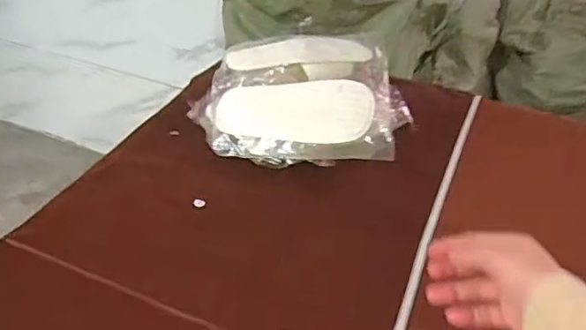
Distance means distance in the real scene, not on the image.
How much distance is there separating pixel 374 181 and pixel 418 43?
825mm

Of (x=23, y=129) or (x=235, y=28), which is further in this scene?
(x=23, y=129)

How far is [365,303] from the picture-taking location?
616 millimetres

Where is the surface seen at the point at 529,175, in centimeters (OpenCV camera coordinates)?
(35.5, 1.5, 80.7)

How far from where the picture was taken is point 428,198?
751 millimetres

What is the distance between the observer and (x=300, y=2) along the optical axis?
147.8 centimetres

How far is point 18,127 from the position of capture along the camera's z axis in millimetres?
2147

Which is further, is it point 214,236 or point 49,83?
point 49,83

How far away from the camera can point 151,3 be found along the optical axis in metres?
1.737

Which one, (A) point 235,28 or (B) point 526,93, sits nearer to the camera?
(A) point 235,28

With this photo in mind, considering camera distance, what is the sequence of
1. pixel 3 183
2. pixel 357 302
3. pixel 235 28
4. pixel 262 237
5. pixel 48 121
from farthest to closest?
1. pixel 48 121
2. pixel 3 183
3. pixel 235 28
4. pixel 262 237
5. pixel 357 302

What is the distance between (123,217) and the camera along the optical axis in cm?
67.0

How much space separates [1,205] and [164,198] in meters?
1.381

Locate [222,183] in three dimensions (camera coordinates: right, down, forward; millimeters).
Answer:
(-97, 26, 746)

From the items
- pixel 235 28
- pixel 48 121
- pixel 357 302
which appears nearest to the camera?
pixel 357 302

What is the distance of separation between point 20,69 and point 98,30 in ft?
1.412

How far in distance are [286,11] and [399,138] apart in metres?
0.731

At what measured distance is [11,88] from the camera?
6.883 feet

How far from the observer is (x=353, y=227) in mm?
710

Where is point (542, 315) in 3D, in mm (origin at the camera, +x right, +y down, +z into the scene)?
(164, 99, 354)

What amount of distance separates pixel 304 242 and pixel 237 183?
0.132m

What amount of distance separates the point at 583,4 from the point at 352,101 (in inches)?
65.81

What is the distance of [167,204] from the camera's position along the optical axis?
70.6 cm
